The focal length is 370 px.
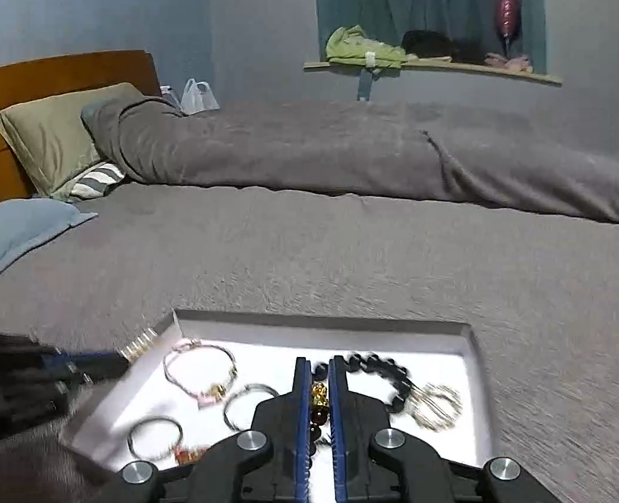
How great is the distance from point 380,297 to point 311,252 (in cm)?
15.4

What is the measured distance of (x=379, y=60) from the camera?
1.98 meters

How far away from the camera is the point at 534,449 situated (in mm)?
195

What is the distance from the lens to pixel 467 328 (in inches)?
11.24

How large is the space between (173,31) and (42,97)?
1107 mm

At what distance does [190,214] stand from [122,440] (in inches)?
21.62

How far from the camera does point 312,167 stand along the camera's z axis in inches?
31.58

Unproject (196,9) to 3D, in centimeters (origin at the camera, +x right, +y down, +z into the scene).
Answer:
(-75.3, -163.7, 197.7)

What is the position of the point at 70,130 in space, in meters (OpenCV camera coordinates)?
(-0.814, -0.432, 1.011)

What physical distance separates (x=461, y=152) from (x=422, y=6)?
7.664 feet

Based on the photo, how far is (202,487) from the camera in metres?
0.06

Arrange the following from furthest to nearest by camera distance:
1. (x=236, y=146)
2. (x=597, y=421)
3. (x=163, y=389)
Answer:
(x=236, y=146) → (x=163, y=389) → (x=597, y=421)

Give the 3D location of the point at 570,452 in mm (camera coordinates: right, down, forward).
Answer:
(189, 140, 184)

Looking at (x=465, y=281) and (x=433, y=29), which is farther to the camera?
(x=433, y=29)

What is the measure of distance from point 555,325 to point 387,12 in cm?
279.3

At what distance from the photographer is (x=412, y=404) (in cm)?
25.2

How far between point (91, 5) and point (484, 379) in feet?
6.70

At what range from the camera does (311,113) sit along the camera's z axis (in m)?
1.20

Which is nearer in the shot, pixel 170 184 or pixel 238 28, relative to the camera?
pixel 170 184

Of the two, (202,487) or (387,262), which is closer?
(202,487)

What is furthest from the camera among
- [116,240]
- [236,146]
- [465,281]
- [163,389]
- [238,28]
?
[238,28]

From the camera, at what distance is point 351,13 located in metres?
2.21

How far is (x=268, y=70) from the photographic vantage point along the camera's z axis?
7.344ft
